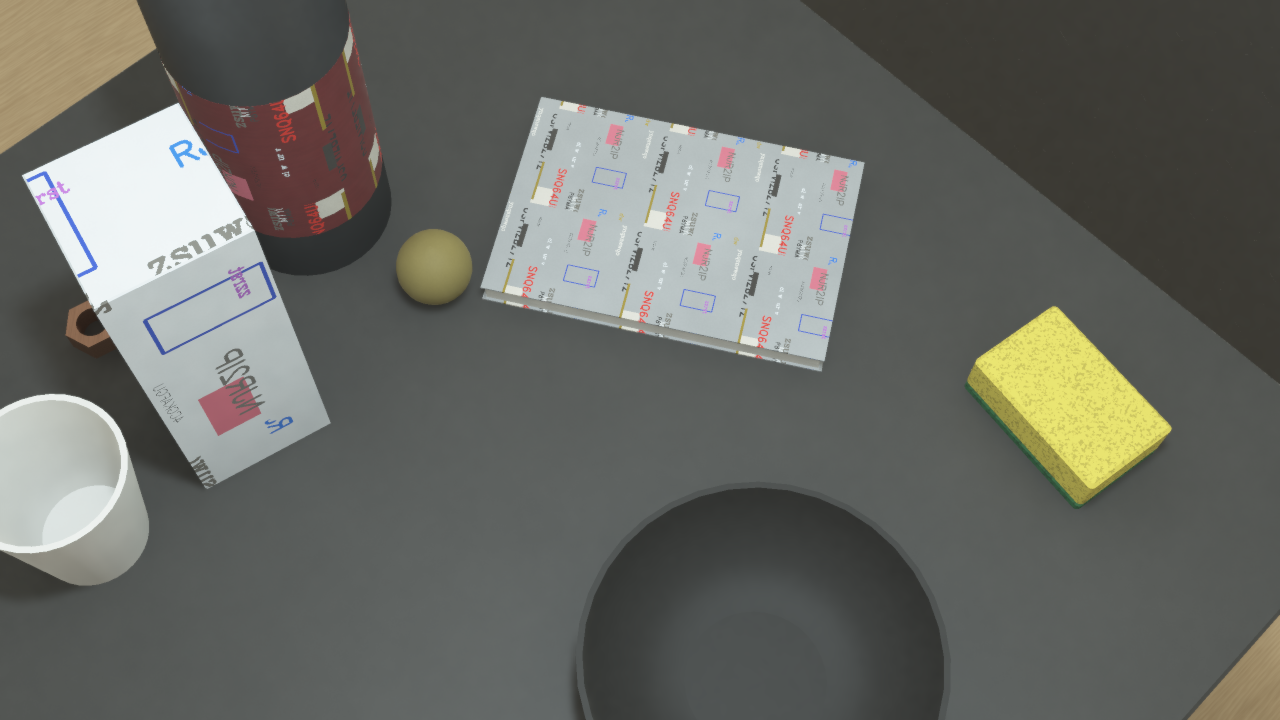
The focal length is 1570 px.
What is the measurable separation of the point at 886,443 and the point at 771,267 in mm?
112

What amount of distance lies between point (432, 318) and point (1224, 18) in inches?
23.11

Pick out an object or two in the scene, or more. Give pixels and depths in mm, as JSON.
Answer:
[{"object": "sponge", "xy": [1066, 407], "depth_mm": 782}, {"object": "ball", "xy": [434, 267], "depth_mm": 805}]

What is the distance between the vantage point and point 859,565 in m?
0.752

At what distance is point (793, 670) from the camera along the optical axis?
2.456 ft

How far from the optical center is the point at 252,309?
0.679m

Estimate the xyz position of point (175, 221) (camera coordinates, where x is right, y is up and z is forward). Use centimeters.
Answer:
(-18.7, 5.6, 63.3)

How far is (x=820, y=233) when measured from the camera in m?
0.845

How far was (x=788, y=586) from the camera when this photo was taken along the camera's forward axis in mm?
765

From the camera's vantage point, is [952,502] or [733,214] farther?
[733,214]

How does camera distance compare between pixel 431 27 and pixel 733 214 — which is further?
pixel 431 27

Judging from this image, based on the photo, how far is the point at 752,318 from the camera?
821 millimetres

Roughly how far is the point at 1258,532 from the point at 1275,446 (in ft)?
0.164

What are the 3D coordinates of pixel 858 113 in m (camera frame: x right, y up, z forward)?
(0.125, 0.141, 0.896)

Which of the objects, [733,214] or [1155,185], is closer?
[733,214]

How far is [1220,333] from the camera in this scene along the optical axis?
127.8 centimetres

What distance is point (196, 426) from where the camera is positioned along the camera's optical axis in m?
0.732

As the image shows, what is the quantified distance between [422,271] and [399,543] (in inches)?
5.48
